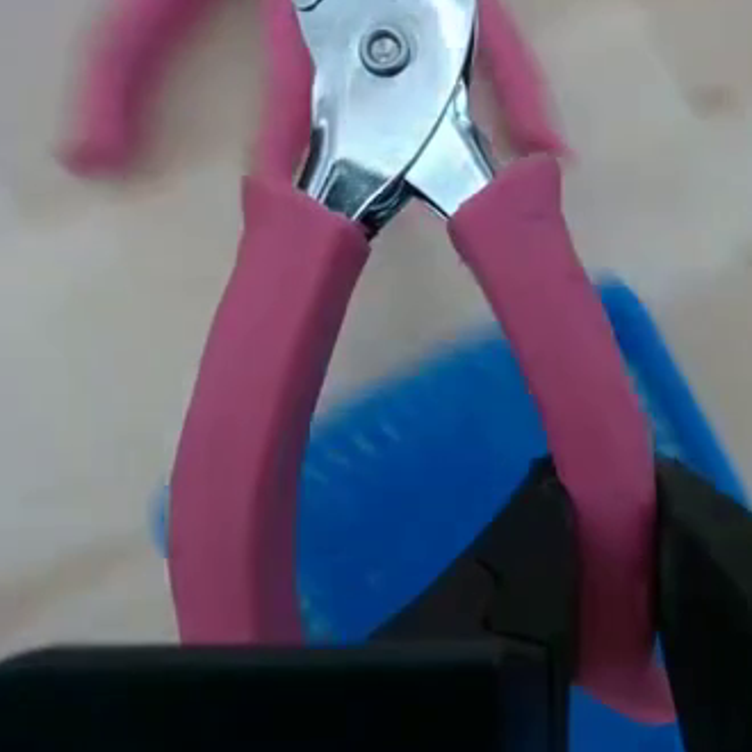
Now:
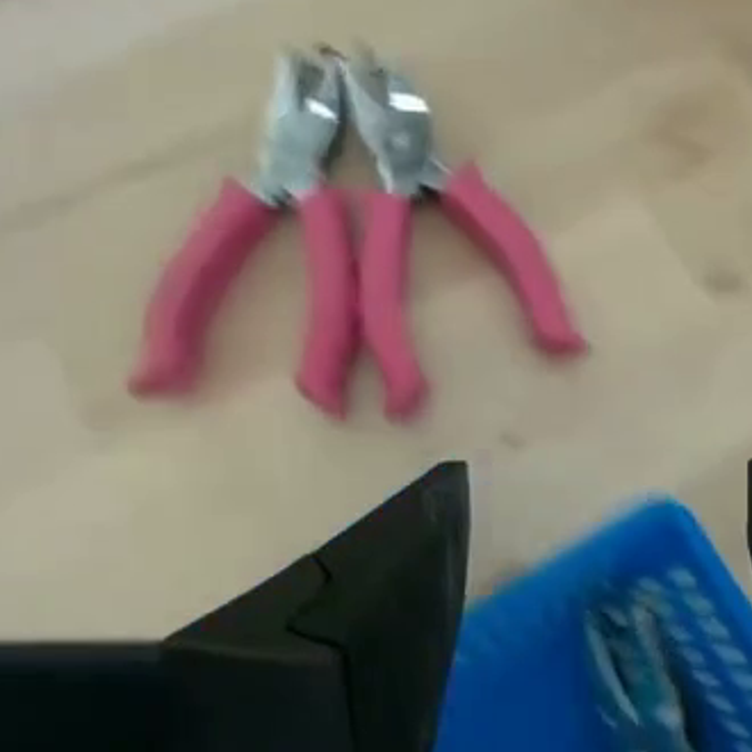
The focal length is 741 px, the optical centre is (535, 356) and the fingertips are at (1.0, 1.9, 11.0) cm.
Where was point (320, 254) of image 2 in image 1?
[281, 28]
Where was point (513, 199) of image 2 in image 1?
out of view
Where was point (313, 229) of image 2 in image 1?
[270, 0]
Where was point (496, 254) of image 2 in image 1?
[480, 50]
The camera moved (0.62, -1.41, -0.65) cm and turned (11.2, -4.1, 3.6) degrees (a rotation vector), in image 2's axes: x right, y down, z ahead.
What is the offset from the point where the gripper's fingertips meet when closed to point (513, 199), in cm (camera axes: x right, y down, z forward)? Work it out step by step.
In image 1: out of view, so can't triangulate
Depth ~ 25.8 cm
Right of the camera = (x - centre x) * depth / focal length = (513 - 535) * 25.8 / 741 = -0.8 cm
Down from the camera = (y - centre y) * depth / focal length = (199 - 356) * 25.8 / 741 = -5.5 cm
From the fingertips = (right, down, depth) - fingertips = (-0.8, -5.5, 25.8) - (1.0, 1.9, 11.0) = (-1.8, -7.4, 14.8) cm
Would closing now pinch that exact spot? no
